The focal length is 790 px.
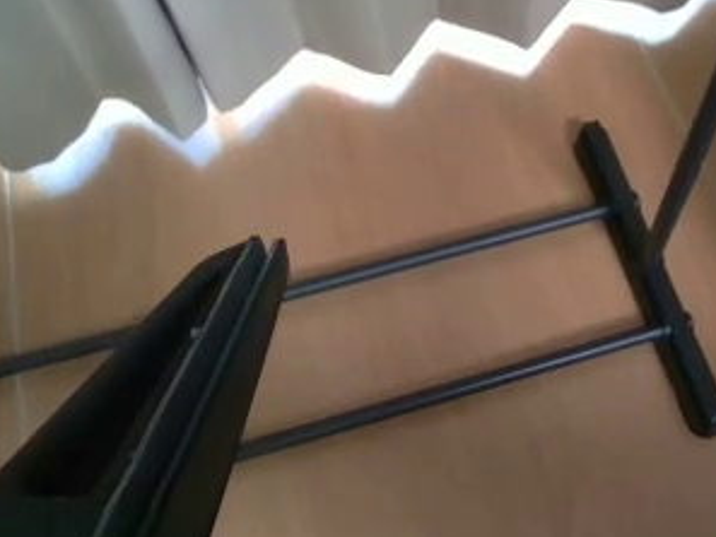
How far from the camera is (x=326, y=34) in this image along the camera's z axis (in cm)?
100.5

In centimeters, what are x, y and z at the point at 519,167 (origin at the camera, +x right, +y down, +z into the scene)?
(20.3, -12.8, 98.4)

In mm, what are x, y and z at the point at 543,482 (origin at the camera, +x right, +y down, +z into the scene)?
(193, 224, 805)

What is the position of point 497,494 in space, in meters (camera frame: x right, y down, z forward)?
(0.144, 0.235, 0.806)

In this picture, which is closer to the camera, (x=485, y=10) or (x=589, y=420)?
(x=589, y=420)

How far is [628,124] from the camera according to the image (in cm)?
99.4

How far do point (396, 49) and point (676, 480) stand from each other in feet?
2.049

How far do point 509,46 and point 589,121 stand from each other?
0.158 m

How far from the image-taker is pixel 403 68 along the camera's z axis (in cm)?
107.2

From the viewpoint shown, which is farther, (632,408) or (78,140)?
(78,140)

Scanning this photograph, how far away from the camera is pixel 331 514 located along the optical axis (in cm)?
82.4

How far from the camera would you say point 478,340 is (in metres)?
0.887

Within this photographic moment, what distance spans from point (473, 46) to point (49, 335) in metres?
0.631

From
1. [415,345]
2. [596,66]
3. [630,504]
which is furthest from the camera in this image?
[596,66]

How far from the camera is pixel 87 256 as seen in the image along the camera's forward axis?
1005 millimetres

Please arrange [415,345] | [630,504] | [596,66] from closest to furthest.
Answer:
[630,504] < [415,345] < [596,66]

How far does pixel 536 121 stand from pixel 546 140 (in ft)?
0.107

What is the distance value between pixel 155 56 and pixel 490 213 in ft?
1.341

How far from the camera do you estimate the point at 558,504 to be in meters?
0.792

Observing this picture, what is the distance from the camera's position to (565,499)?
792mm

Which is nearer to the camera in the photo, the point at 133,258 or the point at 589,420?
the point at 589,420

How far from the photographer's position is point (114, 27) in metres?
0.891

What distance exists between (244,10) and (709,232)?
0.599 m
